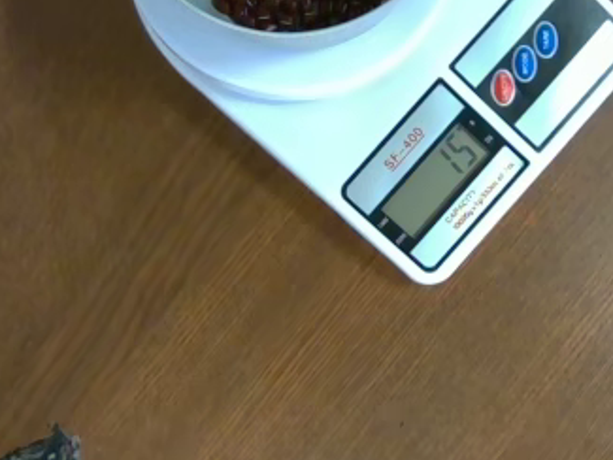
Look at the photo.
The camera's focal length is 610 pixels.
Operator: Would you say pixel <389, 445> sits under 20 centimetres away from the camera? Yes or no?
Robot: no
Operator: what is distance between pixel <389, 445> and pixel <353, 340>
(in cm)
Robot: 5.3 centimetres
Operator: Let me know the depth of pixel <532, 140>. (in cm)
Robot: 26.8 centimetres
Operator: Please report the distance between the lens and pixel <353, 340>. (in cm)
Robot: 28.6 centimetres
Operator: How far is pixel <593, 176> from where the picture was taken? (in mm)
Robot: 279 millimetres
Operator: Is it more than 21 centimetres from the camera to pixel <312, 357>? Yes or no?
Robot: yes
